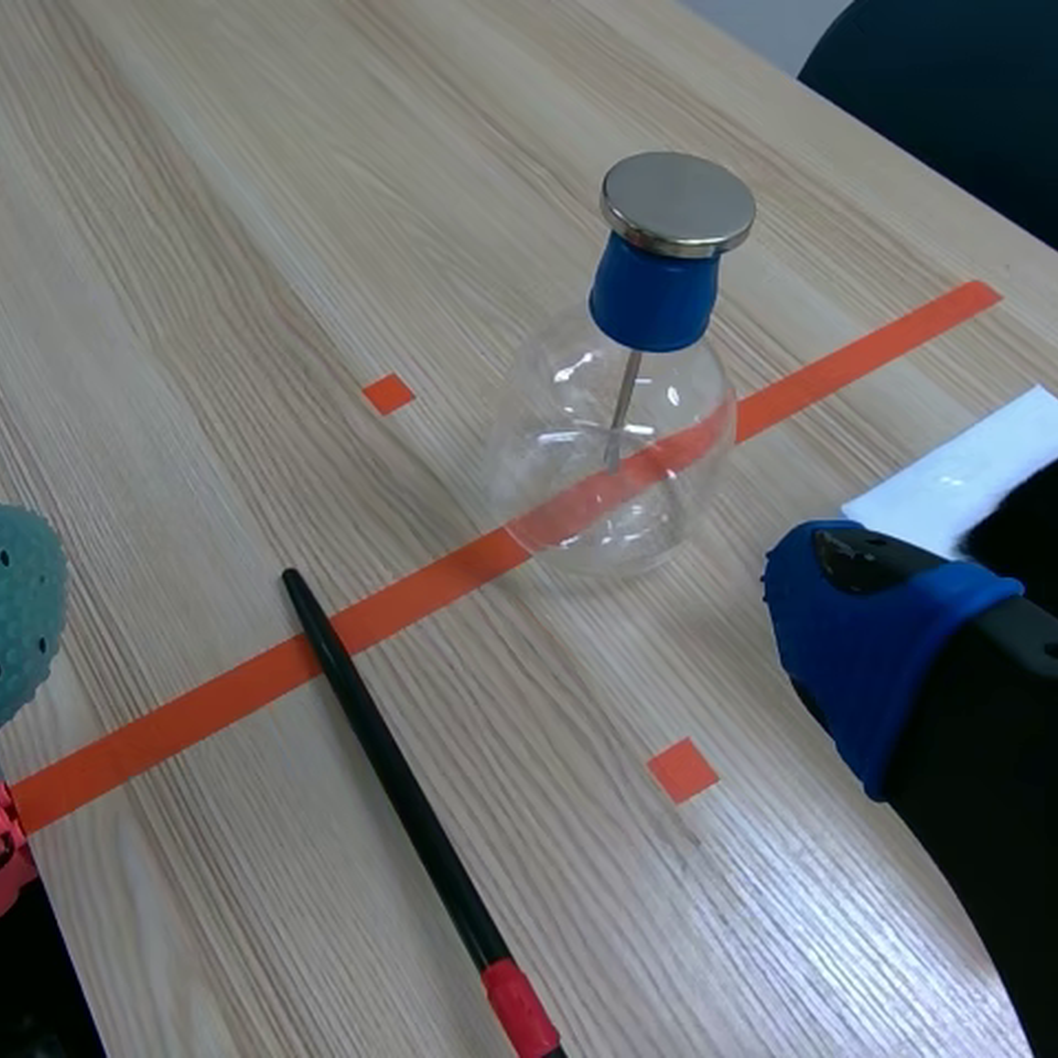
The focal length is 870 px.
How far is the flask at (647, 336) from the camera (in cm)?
32.6
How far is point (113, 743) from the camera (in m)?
0.32
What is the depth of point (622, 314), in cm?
27.6
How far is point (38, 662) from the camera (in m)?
0.10
